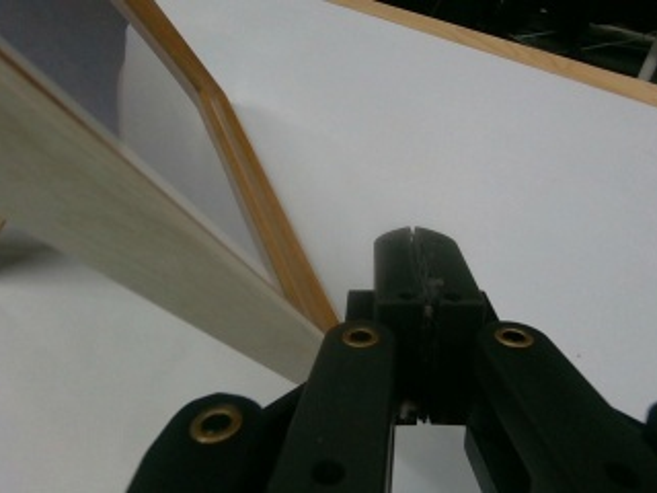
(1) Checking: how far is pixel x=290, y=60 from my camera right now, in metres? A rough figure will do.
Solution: Roughly 0.39m.
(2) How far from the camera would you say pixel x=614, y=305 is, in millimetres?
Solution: Roughly 201mm.
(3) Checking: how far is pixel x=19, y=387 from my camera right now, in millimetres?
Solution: Roughly 200mm.
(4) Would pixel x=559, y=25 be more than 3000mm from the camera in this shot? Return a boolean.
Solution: False
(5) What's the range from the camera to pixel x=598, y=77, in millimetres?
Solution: Roughly 379mm.
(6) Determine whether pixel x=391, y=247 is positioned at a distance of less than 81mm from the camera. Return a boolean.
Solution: False
